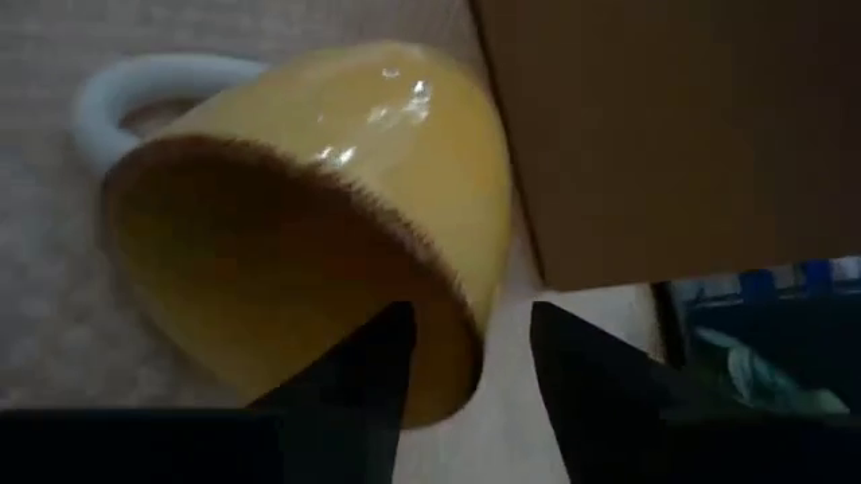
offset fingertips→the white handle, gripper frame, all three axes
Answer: The fingertips need to go 92 mm left, 56 mm up and 36 mm forward.
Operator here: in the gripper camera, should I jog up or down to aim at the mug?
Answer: It's up.
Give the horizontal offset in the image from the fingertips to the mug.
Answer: Maybe 24 mm left.
